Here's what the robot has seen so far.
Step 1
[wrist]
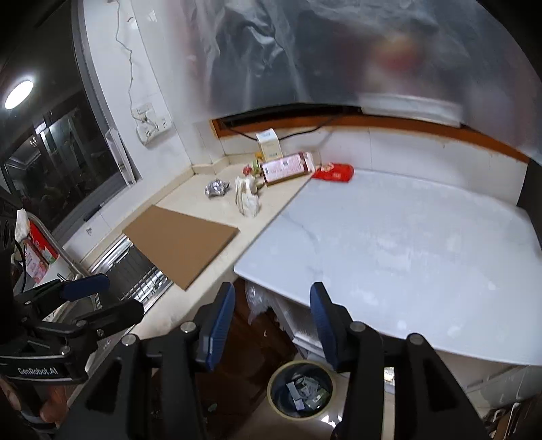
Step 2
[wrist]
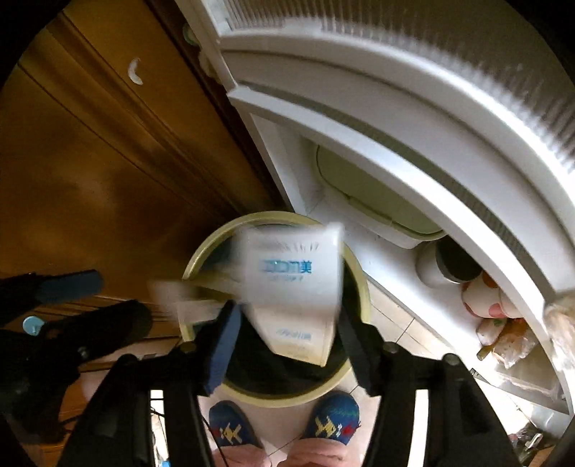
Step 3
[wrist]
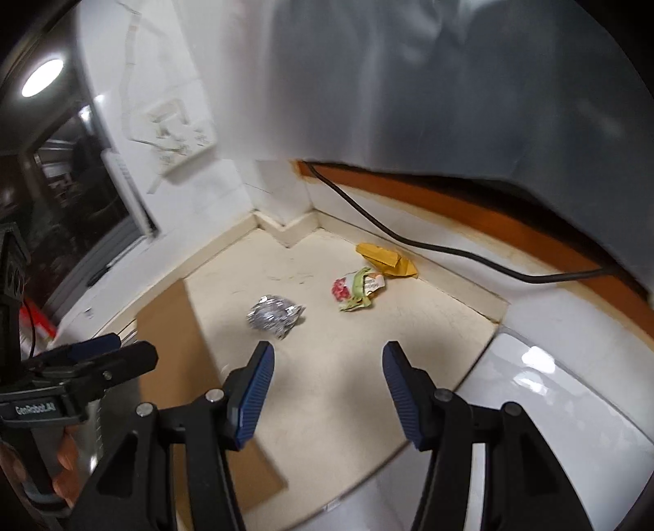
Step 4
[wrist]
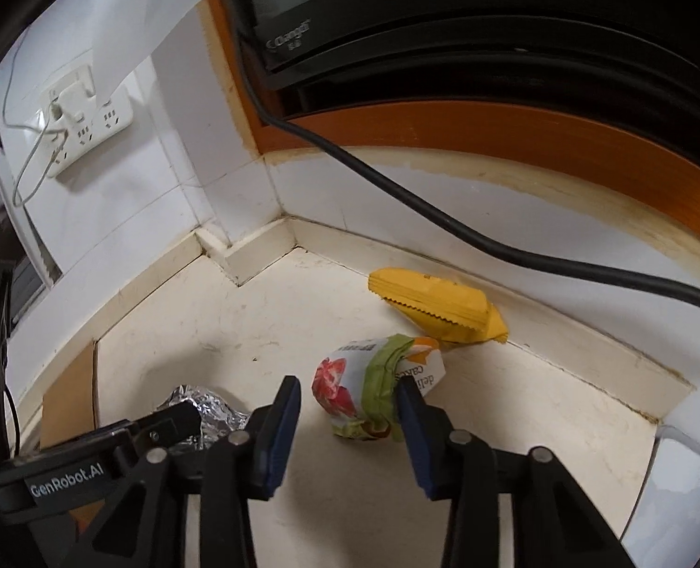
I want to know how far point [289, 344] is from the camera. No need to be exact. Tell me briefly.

Roughly 0.21m.

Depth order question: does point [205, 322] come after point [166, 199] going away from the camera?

Nope

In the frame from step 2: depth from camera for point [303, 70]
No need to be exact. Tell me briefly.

Estimated at 0.08m.

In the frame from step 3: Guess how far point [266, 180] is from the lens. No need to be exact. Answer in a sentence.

That's 0.42m.

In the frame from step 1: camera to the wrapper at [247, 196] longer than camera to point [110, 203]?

Nope

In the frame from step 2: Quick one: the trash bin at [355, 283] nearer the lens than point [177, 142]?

Nope

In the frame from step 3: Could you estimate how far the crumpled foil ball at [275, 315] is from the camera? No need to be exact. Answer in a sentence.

The crumpled foil ball at [275, 315] sits about 0.32m away.

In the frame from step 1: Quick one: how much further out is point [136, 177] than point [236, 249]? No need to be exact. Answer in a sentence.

That's about 0.28m.

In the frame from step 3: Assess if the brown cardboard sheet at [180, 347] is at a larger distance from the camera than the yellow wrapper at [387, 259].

Yep

